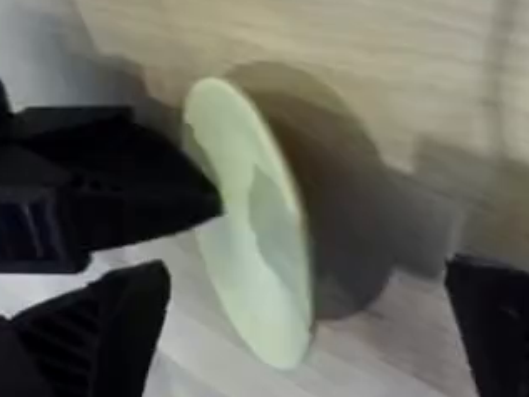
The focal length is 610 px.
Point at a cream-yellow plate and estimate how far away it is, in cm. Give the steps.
Pixel: (256, 239)
Edges: (230, 84), (270, 364)
Size in the image = √((270 − 230)² + (364 − 84)²) = 283 px
Actual size ≈ 11.2 cm
Depth = focal length × actual size / size in the image = 610 × 11.2 / 283 = 24.1 cm
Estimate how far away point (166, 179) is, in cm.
25.4
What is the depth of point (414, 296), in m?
0.23
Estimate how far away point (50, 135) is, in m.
0.26
